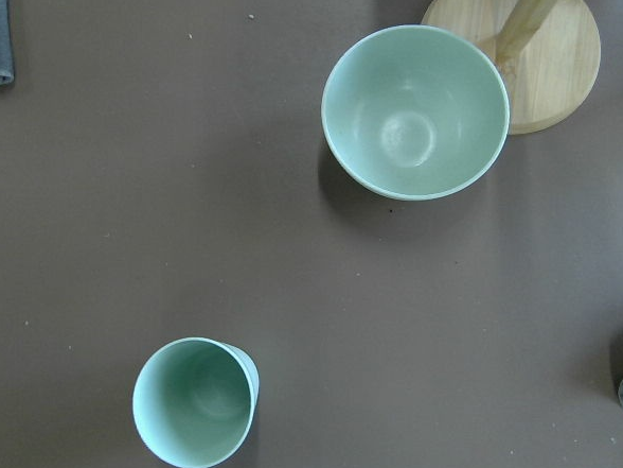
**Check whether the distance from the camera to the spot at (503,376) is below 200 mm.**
No

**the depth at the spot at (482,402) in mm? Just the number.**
372

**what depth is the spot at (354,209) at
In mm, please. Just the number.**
401

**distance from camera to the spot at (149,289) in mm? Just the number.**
399

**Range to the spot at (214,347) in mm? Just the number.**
380

